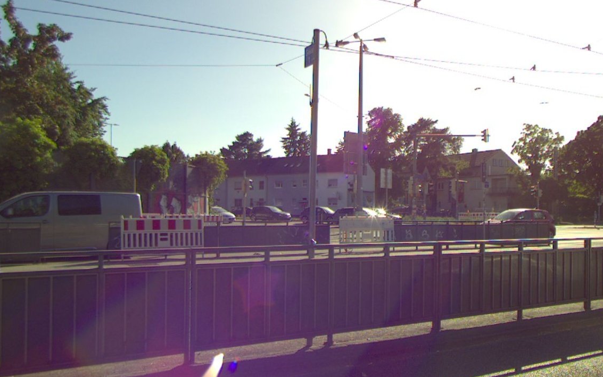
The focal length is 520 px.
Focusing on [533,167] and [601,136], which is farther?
[533,167]

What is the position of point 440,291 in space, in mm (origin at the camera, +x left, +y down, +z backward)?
(-1590, 1122, -5859)

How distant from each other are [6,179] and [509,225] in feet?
63.9

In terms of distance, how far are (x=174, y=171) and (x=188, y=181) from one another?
169 inches

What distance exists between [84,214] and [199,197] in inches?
597

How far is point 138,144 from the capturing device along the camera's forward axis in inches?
985

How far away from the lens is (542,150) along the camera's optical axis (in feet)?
241

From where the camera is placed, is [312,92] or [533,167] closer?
[312,92]

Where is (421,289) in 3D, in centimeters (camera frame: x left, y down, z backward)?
(-136, 109, -581)

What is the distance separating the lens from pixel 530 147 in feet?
239

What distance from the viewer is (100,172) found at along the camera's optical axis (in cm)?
2309

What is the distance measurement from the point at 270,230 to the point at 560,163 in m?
64.6

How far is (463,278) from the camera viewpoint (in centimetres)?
611

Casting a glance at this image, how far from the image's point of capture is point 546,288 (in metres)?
6.84

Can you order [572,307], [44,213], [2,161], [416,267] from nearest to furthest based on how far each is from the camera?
[416,267] → [572,307] → [44,213] → [2,161]

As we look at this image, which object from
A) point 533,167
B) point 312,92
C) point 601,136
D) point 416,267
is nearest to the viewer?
point 312,92

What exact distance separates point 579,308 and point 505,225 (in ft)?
45.2

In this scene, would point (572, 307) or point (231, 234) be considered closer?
point (572, 307)

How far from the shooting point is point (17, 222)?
14.0 metres

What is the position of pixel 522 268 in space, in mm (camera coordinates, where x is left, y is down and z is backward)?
(-2891, 1001, -6702)

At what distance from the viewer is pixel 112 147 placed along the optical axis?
23.4 metres

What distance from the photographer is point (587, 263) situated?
7337 mm

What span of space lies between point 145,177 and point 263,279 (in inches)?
833
